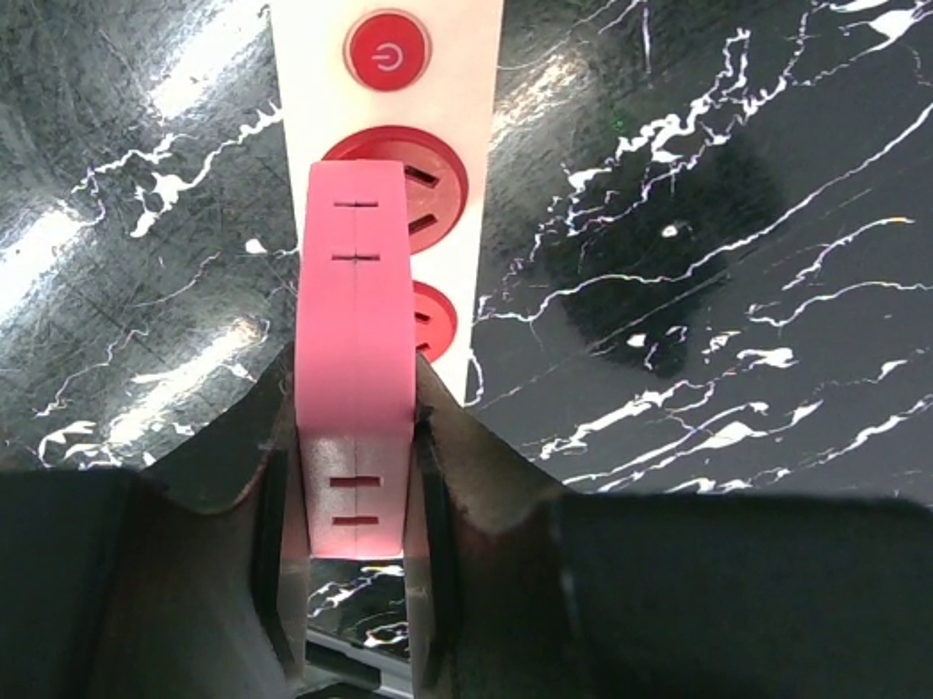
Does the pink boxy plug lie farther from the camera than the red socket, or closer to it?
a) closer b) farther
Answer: a
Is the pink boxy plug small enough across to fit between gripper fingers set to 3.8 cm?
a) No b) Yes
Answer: b
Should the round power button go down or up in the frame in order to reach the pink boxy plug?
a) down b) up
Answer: a
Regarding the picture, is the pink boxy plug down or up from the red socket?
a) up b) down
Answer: b
